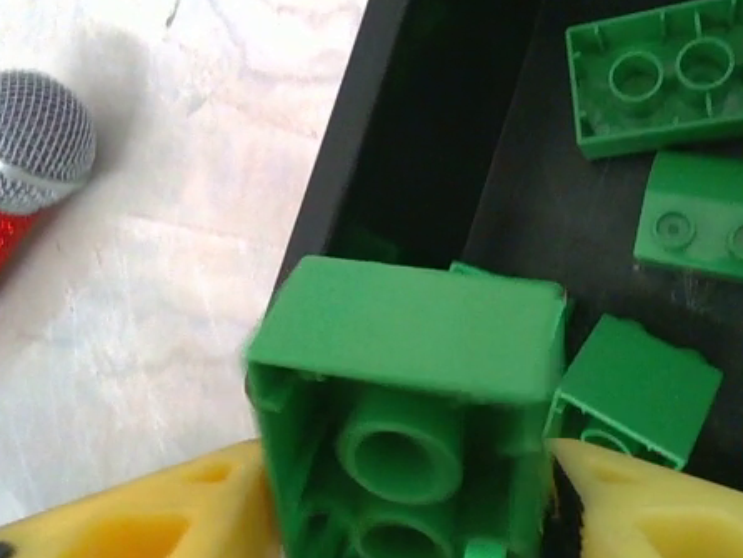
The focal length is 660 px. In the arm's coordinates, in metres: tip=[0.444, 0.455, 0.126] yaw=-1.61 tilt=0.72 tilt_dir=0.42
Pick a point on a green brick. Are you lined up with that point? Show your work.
Green brick: at (405, 383)
Going straight down, the gripper lands at: (410, 473)
Offset right in the picture ≈ 0.009 m
Offset up in the picture ≈ 0.014 m
Picture right, in the arm's axes = (cos(yaw), sin(yaw)) = (cos(-1.61), sin(-1.61)) = (-0.039, -0.999)
Picture up, in the arm's axes = (-sin(yaw), cos(yaw)) = (0.999, -0.039)
Move = offset right · picture right + offset up · picture up = 0.009 · (-0.039, -0.999) + 0.014 · (0.999, -0.039) = (0.014, -0.010) m
New position = tip + move = (0.444, 0.455) + (0.014, -0.010) = (0.458, 0.445) m
Distance to move = √(0.014² + (-0.010)²) = 0.017 m
Lined up (within 0.02 m)? 0.017 < 0.02, so yes
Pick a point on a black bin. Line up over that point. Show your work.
Black bin: at (375, 75)
Going straight down, the gripper lands at: (410, 473)
Offset right in the picture ≈ -0.016 m
Offset up in the picture ≈ 0.071 m
Picture right, in the arm's axes = (cos(yaw), sin(yaw)) = (cos(-1.61), sin(-1.61)) = (-0.039, -0.999)
Picture up, in the arm's axes = (-sin(yaw), cos(yaw)) = (0.999, -0.039)
Move = offset right · picture right + offset up · picture up = -0.016 · (-0.039, -0.999) + 0.071 · (0.999, -0.039) = (0.072, 0.013) m
New position = tip + move = (0.444, 0.455) + (0.072, 0.013) = (0.516, 0.468) m
Distance to move = √(0.072² + 0.013²) = 0.073 m
Already lined up (within 0.02 m)? 0.073 ≥ 0.02, so no
